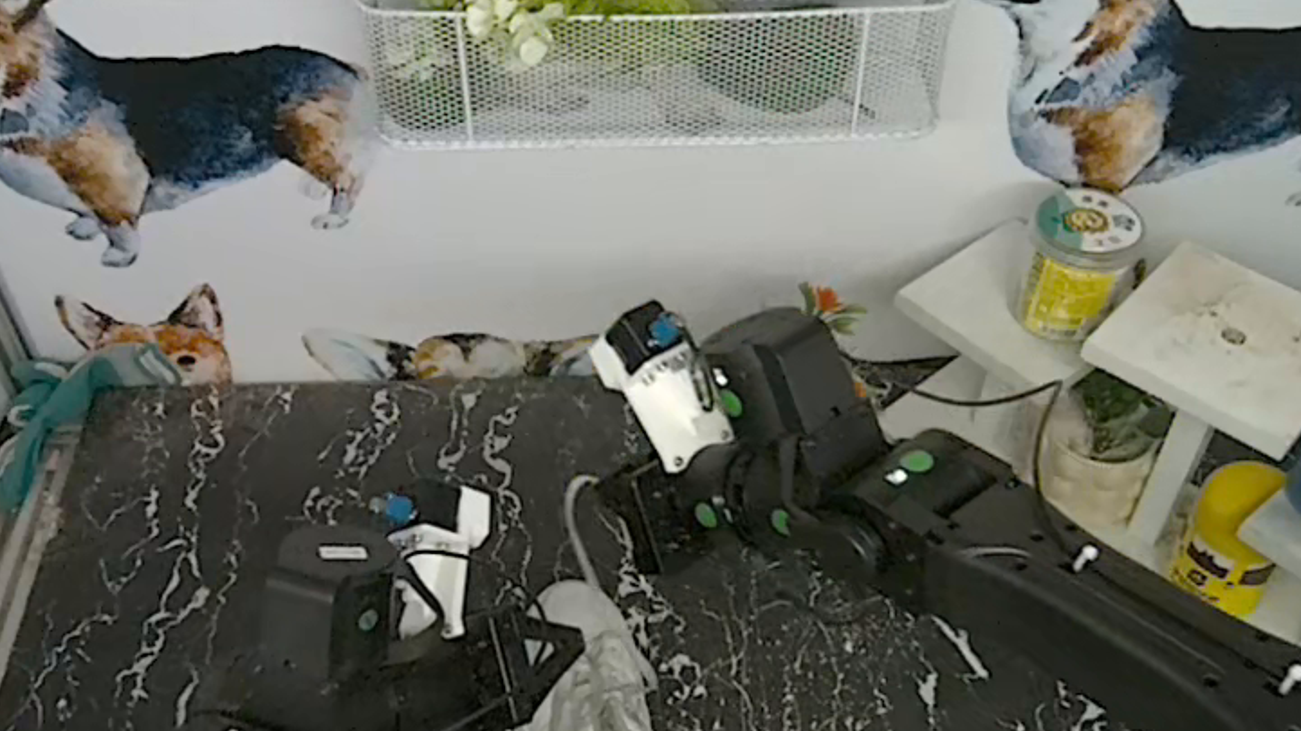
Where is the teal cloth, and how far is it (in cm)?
(49, 394), 120.7 cm
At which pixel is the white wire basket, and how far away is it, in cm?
(863, 35), 87.0 cm
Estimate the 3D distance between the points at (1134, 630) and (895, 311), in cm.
56.3
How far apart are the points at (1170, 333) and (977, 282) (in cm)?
18.6
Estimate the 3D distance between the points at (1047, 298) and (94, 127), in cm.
75.1
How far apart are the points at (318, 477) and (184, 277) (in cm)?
20.8
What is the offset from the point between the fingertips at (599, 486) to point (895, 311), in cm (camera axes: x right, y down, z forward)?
23.4, -14.2, 21.9
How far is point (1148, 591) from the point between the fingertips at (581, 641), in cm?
35.7
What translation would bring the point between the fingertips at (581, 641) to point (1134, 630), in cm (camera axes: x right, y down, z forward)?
23.6, -3.3, -26.8
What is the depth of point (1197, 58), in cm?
104.8
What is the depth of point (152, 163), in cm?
109.7
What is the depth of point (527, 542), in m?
1.124
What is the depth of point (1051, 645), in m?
0.586
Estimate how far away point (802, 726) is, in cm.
101.4
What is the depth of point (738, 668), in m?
1.042
